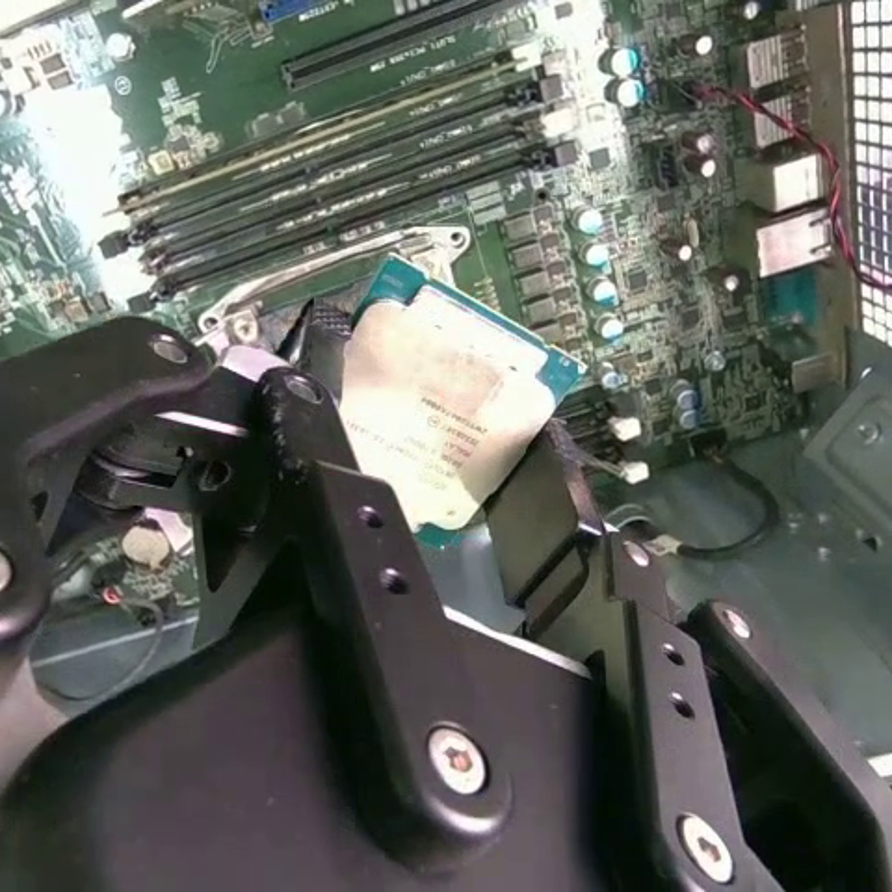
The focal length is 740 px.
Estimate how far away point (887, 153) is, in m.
0.201
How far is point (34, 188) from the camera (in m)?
0.250
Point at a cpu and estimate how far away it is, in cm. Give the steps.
Pixel: (441, 419)
Edges: (344, 351), (520, 458)
Size in the image = √((520 - 344)² + (458 - 351)²) = 206 px
Real size ≈ 4.3 cm
Distance from the camera = focal length × real size / size in the image = 740 × 4.3 / 206 = 15.4 cm
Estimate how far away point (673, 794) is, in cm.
7.3
